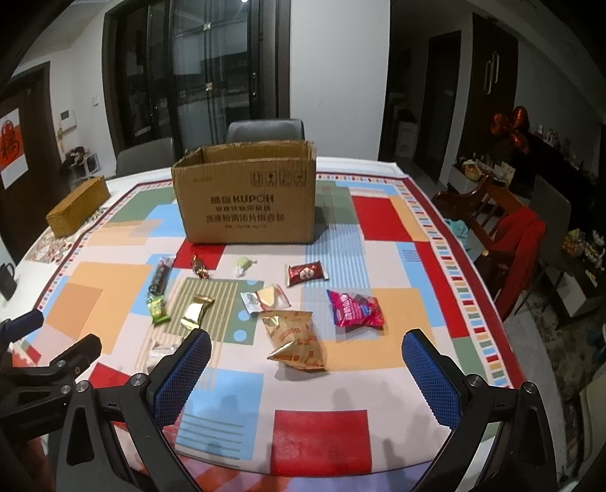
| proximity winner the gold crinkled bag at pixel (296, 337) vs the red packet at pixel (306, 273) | gold crinkled bag |
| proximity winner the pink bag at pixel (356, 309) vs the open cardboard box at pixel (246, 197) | pink bag |
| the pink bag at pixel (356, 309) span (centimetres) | 6.2 |
